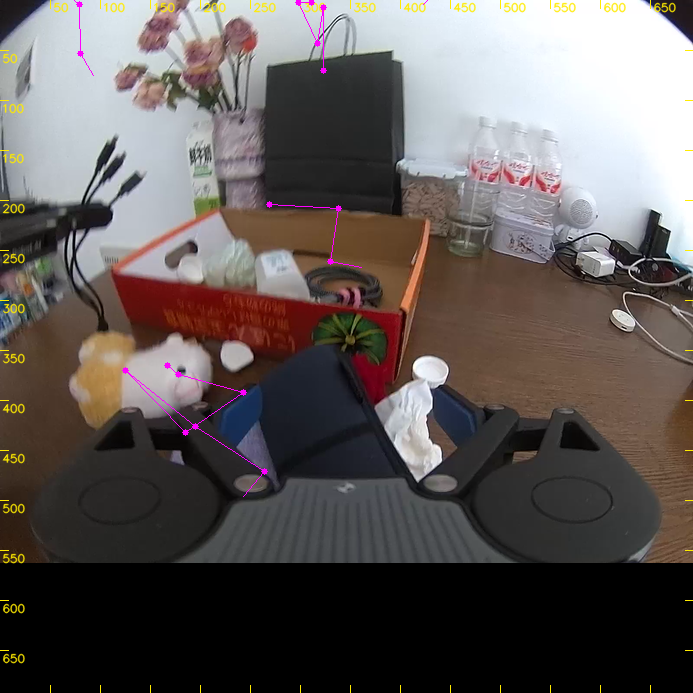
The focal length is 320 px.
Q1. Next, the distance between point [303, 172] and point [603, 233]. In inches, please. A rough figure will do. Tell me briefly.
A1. Around 25 inches, point to point.

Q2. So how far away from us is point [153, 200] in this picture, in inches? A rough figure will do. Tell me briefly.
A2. 34 inches, roughly.

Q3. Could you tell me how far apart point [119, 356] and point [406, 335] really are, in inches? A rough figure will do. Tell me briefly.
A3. 9 inches or so.

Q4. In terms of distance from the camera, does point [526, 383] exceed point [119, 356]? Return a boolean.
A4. true

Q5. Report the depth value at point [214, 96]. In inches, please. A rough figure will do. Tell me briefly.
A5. Roughly 20 inches from the viewpoint.

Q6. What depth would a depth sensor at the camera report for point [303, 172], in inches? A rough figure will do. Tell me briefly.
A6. 22 inches, roughly.

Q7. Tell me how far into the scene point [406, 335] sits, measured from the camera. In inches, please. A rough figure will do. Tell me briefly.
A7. Depth: 10 inches.

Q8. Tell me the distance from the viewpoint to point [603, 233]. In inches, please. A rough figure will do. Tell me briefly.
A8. Around 20 inches.

